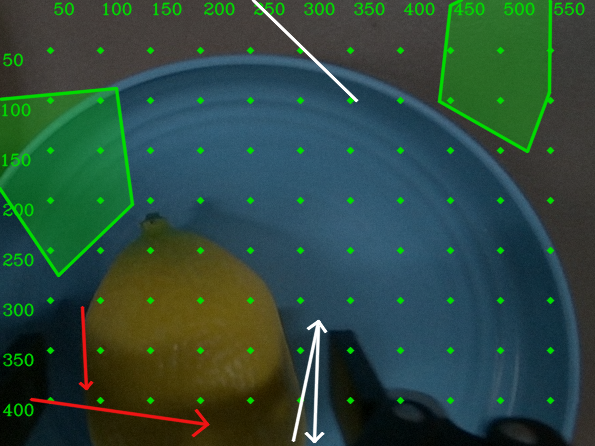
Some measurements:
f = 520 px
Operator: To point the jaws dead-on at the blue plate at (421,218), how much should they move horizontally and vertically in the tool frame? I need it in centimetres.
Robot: 7 cm to the right and 4 cm up.
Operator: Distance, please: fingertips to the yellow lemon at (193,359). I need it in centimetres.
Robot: The fingertips are 3 cm from the yellow lemon at (193,359).
